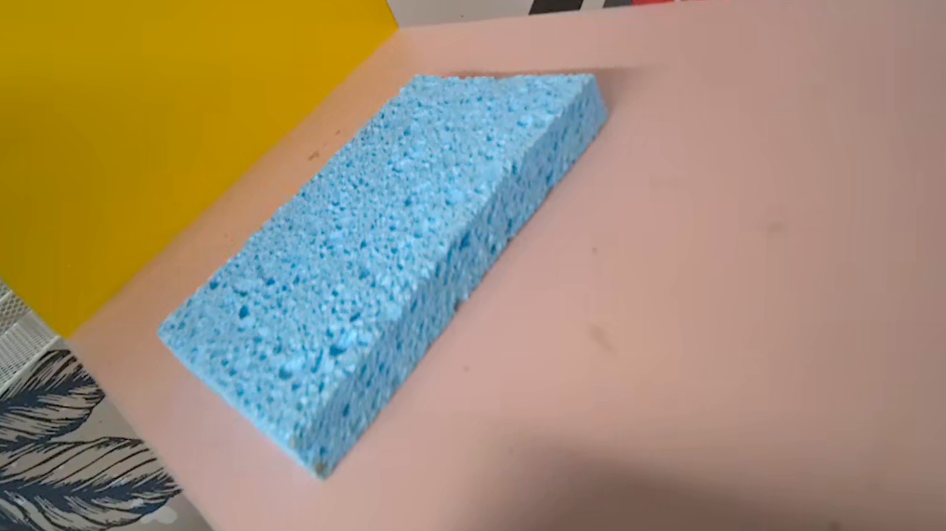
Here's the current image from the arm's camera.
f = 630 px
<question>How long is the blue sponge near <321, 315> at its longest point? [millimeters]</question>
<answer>About 115 millimeters</answer>
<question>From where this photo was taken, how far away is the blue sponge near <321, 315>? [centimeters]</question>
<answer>About 14.9 centimeters</answer>
